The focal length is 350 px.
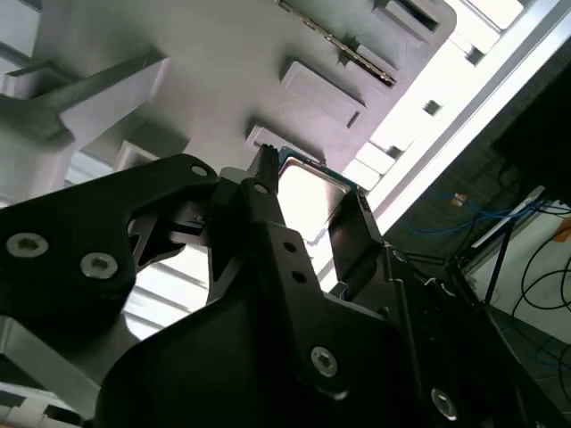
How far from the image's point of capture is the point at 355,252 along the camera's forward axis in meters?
0.132

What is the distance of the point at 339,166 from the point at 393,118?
50mm

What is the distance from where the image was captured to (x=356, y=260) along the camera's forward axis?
0.129 m

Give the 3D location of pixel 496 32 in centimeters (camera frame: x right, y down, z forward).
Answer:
(13.3, -11.3, 22.0)

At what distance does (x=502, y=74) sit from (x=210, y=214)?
0.230m

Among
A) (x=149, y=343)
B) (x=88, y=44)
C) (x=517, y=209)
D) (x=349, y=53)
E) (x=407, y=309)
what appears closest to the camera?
(x=149, y=343)

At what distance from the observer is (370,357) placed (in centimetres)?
7.7

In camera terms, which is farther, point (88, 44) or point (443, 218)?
point (443, 218)

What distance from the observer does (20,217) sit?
0.067 m

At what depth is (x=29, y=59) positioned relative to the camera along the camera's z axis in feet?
0.759

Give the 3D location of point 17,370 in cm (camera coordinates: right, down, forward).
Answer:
(-4.6, 2.7, 6.0)

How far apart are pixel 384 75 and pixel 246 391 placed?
192 mm

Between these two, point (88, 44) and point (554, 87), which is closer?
point (88, 44)

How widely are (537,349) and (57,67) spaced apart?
2045mm

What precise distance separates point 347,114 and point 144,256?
0.567 ft

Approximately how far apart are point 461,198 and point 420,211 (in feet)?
0.487

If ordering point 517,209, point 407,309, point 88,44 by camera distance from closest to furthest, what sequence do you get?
point 407,309
point 88,44
point 517,209

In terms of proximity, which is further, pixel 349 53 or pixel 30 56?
pixel 30 56

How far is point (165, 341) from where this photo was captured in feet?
0.202

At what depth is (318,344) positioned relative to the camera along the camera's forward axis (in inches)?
2.62

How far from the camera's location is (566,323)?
55.93 inches

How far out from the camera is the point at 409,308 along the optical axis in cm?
9.1

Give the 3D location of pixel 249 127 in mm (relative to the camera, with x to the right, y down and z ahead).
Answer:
(-25, -60, 246)
